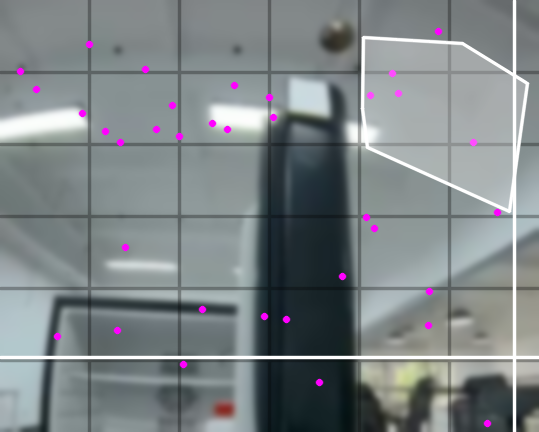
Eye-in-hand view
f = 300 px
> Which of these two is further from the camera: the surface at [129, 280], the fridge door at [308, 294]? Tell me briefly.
the surface at [129, 280]
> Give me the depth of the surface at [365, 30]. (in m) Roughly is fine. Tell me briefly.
I'd estimate 2.4 m.
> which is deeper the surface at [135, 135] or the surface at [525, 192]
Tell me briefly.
The more distant is the surface at [135, 135].
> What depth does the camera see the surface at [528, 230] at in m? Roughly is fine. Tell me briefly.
1.9 m, roughly.
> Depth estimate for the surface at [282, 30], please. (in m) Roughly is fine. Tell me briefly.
2.5 m, roughly.
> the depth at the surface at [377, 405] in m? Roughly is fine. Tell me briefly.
Estimated at 2.4 m.
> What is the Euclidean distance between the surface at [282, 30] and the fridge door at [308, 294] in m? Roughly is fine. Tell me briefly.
It comes to 2.9 m.
